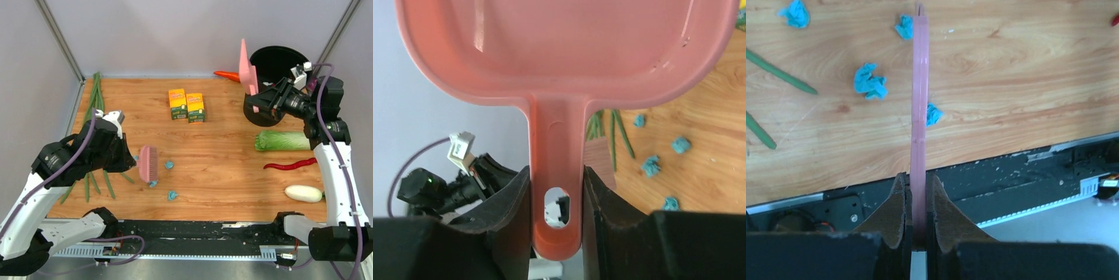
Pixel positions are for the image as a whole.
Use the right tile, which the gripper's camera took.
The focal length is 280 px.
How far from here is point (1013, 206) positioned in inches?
20.53

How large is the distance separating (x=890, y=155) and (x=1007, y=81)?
0.233 meters

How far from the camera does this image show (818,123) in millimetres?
381

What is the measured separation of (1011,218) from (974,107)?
9.12 inches

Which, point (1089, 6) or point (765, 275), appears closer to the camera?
point (765, 275)

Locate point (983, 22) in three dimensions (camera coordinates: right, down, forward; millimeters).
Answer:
(79, -184, 435)

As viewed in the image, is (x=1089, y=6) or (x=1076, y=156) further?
(x=1076, y=156)

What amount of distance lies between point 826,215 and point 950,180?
0.673ft

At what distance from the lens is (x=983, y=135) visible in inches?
18.74

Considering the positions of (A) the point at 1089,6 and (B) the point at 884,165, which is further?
(A) the point at 1089,6

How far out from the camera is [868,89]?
1.216 feet

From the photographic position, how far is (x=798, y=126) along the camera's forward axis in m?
0.373

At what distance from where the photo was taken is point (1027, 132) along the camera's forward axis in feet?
1.659

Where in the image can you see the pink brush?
(921, 85)

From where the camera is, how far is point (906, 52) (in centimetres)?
40.4

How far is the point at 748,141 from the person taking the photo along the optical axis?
355 mm

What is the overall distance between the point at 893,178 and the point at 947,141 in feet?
0.352

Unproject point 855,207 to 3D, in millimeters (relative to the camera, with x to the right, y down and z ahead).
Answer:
(-119, 104, 417)
